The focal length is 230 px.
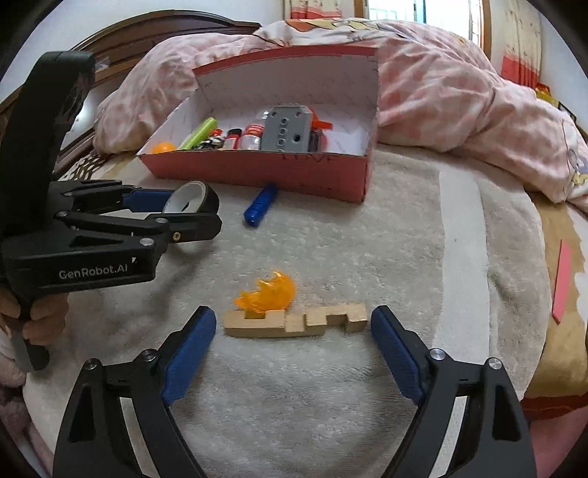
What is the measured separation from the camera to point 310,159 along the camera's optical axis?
0.159m

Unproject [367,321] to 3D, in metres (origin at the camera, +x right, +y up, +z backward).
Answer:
(0.041, -0.042, -0.117)

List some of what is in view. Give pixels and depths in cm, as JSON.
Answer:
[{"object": "pink quilt", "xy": [441, 95], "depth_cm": 18.6}, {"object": "notched wooden block", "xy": [294, 320], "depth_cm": 11.7}]

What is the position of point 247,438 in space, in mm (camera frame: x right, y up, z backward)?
(-23, -94, -80)

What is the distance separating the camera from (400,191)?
19.3cm

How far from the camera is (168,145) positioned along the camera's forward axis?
0.242 metres

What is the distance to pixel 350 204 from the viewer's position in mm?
184

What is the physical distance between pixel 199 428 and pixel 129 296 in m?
0.113

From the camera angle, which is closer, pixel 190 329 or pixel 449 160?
pixel 190 329

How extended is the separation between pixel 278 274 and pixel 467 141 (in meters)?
0.305

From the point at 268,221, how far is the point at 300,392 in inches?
5.00

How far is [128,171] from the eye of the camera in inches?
11.86

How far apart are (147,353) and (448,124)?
0.347m

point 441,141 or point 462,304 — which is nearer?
point 462,304

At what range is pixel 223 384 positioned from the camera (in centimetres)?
9.9

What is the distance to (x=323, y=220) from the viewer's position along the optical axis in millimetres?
174

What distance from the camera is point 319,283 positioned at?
13.8 cm

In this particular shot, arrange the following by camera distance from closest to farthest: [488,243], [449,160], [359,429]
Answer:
[359,429] < [488,243] < [449,160]
